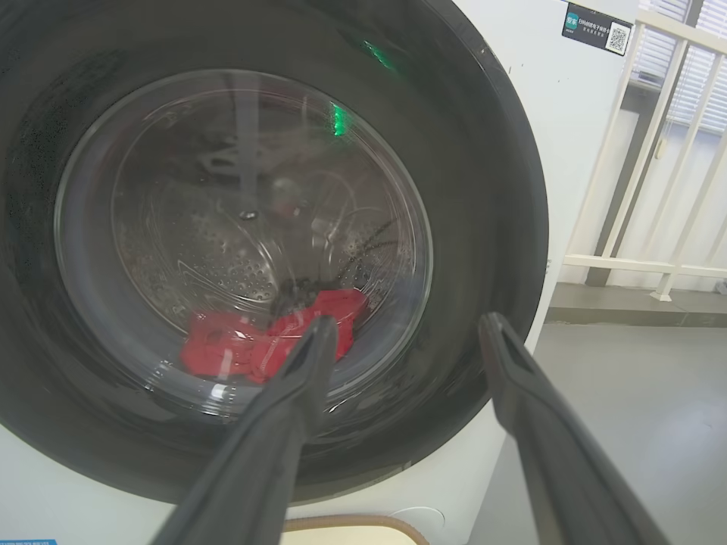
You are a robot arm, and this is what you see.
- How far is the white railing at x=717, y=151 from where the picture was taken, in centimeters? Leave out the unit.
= 129.4
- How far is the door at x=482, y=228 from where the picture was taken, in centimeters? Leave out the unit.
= 28.5
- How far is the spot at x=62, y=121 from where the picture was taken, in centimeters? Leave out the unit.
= 26.5
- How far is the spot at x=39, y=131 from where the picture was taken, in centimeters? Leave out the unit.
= 26.3
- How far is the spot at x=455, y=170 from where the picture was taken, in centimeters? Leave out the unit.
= 27.3
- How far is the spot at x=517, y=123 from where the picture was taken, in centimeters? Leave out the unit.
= 24.8
